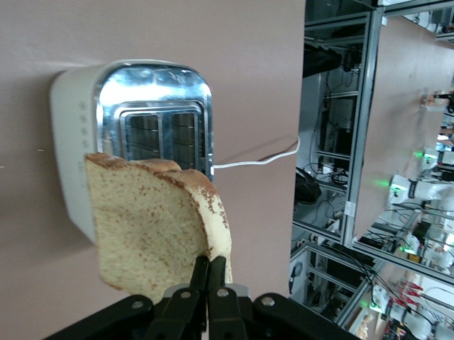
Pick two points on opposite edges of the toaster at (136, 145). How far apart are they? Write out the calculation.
Physical size: about 21.6 cm
Edge pixels: (57, 159), (211, 133)
Apparent size = sqrt((211 - 57)^2 + (159 - 133)^2) = 156 px
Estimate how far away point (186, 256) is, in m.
0.16
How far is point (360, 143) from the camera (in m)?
1.36
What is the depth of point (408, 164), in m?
2.12
